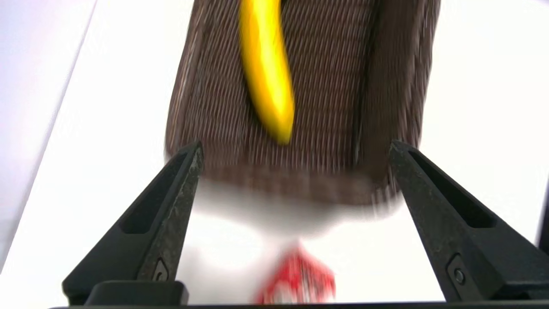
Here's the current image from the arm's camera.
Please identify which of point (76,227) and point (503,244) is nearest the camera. Point (503,244)
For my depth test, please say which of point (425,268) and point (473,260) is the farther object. Point (425,268)
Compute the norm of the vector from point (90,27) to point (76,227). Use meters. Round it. ~0.29 metres
